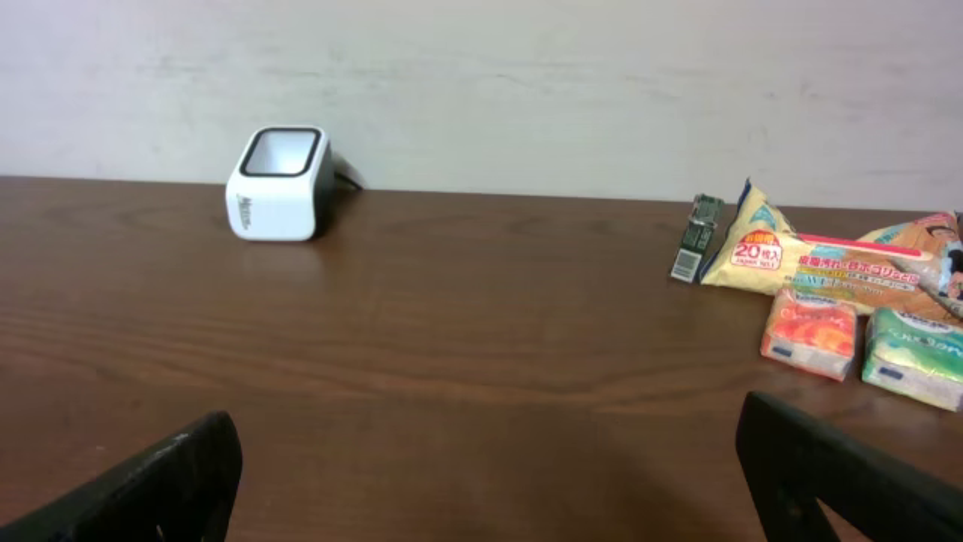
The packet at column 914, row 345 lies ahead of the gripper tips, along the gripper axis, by 8 inches.
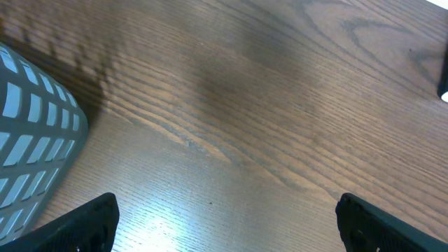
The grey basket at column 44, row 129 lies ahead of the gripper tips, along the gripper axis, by 4 inches.
